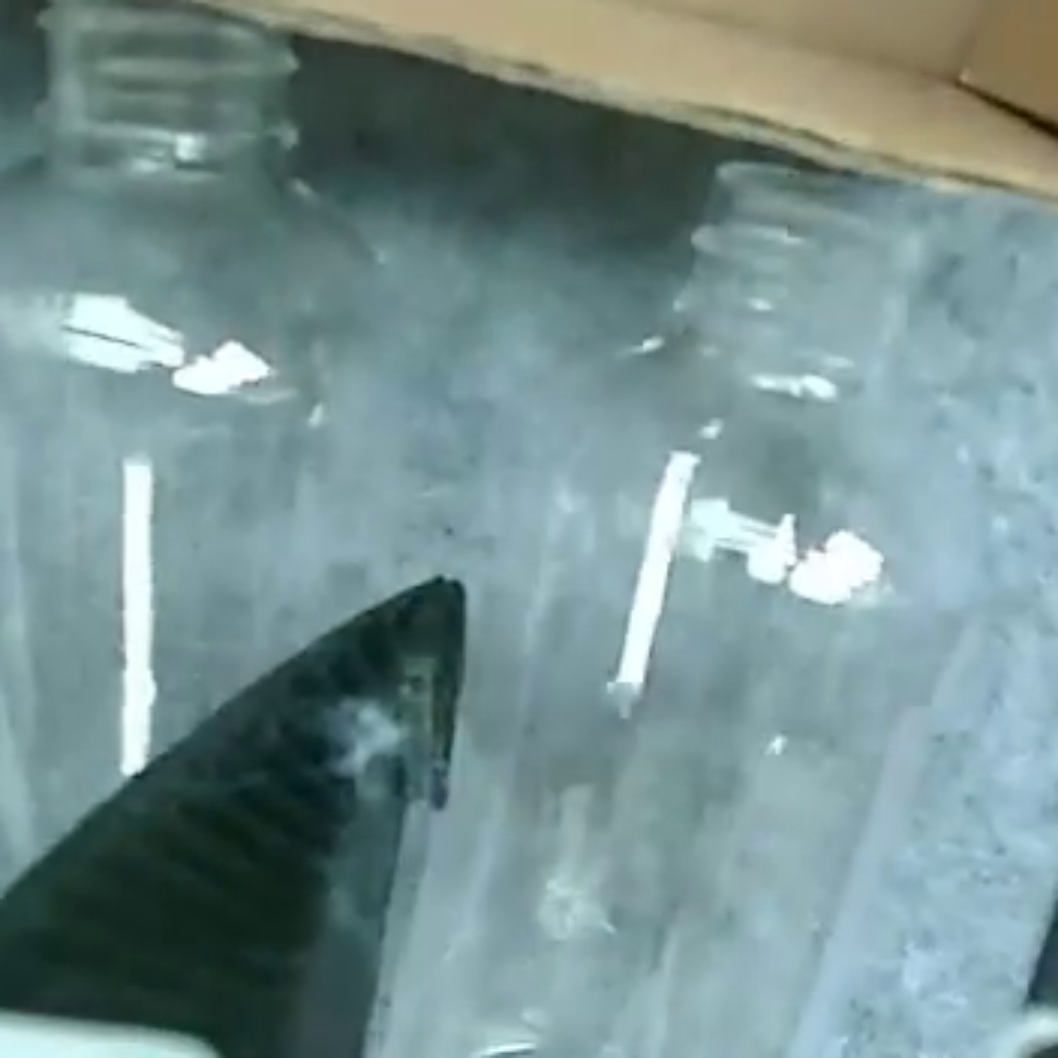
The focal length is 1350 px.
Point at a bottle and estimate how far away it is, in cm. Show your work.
Pixel: (710, 683)
Edges: (511, 605), (930, 702)
Size in pixels = √((930 - 511)² + (702 - 605)²) = 430 px
True size ≈ 4.6 cm
Depth = focal length × true size / size in pixels = 1350 × 4.6 / 430 = 14.4 cm
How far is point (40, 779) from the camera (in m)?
0.149
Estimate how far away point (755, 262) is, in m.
0.128
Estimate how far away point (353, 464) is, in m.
0.137
